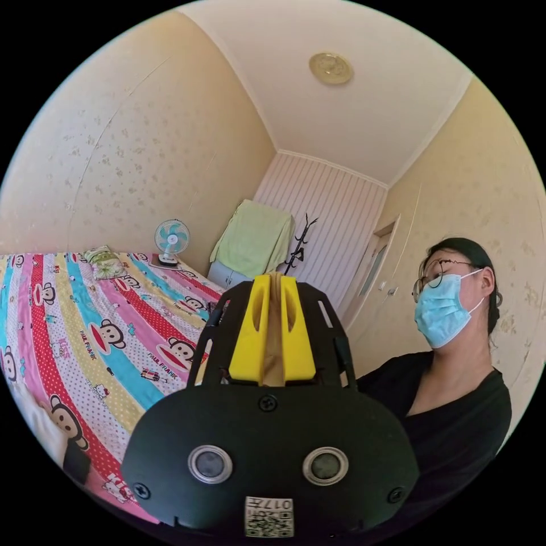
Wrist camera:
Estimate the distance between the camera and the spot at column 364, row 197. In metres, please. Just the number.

2.48

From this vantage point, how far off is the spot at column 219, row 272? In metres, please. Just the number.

2.48

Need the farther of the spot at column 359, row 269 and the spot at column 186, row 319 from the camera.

spot at column 359, row 269

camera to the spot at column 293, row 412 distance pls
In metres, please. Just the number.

0.04

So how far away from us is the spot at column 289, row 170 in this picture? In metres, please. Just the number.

2.65

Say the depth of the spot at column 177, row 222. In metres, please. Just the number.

1.35

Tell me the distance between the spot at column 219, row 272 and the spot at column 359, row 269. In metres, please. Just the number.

2.33

